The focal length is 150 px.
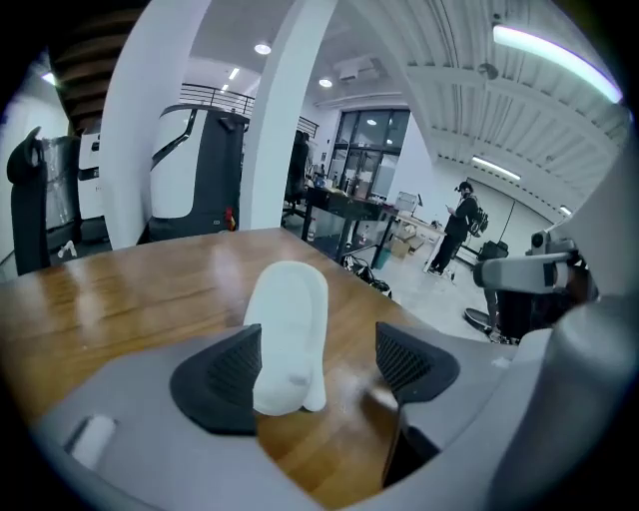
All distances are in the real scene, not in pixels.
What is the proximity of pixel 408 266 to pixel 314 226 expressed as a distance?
193.3 centimetres

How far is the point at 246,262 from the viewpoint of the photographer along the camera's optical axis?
0.286 m

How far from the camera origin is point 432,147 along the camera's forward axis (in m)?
2.971

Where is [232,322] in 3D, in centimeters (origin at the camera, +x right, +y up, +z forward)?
(-11.2, -8.9, 16.7)

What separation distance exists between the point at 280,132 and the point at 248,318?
35.79 inches

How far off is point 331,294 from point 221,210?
1.146 m

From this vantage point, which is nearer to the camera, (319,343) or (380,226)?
(319,343)

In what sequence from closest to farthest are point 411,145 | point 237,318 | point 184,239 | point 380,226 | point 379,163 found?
point 237,318 → point 184,239 → point 380,226 → point 411,145 → point 379,163

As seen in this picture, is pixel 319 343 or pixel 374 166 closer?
pixel 319 343

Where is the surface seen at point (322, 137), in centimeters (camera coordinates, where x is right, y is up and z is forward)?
(15.7, 545.8, 601.3)

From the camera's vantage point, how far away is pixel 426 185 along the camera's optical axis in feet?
13.508

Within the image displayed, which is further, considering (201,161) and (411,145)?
(411,145)

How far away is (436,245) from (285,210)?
2.515 meters

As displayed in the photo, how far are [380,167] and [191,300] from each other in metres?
6.908

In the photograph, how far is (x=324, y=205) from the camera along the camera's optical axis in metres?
1.126

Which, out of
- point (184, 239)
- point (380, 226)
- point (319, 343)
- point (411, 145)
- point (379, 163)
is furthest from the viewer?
point (379, 163)

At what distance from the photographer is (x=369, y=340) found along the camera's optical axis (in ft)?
0.619

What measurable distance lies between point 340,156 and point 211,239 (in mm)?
7519

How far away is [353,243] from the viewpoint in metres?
1.652

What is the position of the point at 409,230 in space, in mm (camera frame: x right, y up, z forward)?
(2848, 749, 4317)

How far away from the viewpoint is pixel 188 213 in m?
0.859

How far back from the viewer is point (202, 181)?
2.732ft

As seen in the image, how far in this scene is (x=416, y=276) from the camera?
2124mm
